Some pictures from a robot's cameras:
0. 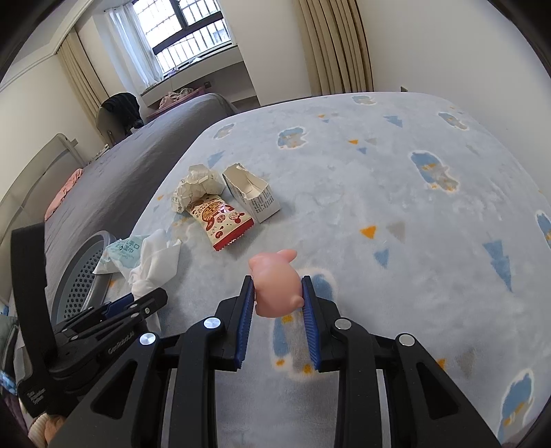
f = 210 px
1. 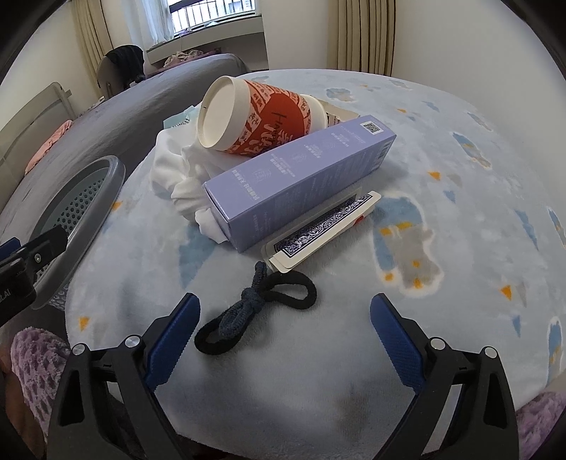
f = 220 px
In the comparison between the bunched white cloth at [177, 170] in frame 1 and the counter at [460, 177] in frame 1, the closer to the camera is the bunched white cloth.
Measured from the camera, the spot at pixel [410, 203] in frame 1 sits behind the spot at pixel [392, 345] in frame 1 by 3 in.
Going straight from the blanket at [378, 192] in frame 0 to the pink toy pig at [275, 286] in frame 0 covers 7 in.
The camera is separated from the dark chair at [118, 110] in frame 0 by 52 in.
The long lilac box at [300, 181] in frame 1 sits 5 in from the camera.
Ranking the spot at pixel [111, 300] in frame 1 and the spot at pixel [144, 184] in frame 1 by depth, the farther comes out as the spot at pixel [144, 184] in frame 1.
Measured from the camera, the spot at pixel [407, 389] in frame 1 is 3 in away.
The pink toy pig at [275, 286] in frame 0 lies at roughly 4 in from the camera.
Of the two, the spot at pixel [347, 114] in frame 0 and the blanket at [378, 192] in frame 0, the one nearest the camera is the blanket at [378, 192] in frame 0.
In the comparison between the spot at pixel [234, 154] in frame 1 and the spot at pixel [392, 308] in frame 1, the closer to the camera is the spot at pixel [392, 308] in frame 1.
